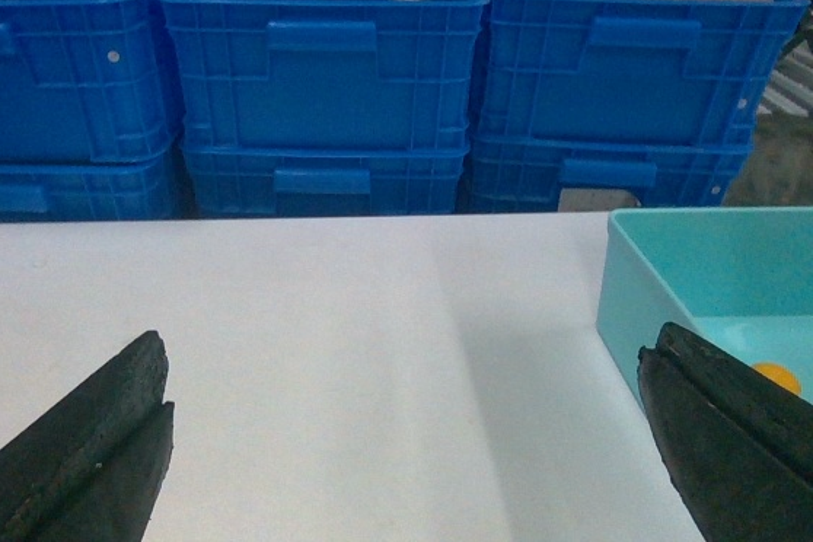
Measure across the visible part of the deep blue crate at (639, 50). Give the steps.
True size ≈ 30.2 cm
Endpoints: (487, 49), (779, 52)
Size in pixels = √((779 − 487)² + (52 − 49)²) = 292 px
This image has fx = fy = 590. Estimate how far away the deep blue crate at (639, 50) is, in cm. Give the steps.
Distance = focal length × true size ÷ size in pixels = 590 × 30.2 ÷ 292 = 61.0 cm
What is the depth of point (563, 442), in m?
0.373
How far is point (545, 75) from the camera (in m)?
0.626
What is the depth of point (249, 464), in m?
0.360
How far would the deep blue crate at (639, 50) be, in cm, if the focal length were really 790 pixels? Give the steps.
Distance = focal length × true size ÷ size in pixels = 790 × 30.2 ÷ 292 = 81.7 cm
